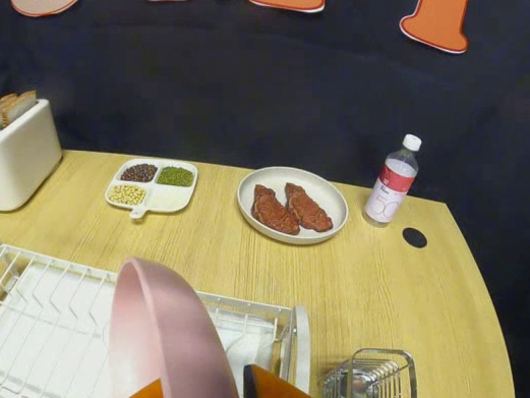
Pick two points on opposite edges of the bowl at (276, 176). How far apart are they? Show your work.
Physical size ≈ 19.7 cm
Opposite edges: (238, 187), (344, 223)
Apparent size = √((344 - 238)² + (223 - 187)²) = 112 px
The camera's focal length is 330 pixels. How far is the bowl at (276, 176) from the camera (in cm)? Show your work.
Depth = focal length · physical size / apparent size = 330 · 19.7 / 112 = 58.0 cm
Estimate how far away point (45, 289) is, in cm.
39.8
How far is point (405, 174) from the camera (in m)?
0.466
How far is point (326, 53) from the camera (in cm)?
51.1
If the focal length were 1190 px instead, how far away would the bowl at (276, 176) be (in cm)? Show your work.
Depth = focal length · physical size / apparent size = 1190 · 19.7 / 112 = 209.3 cm
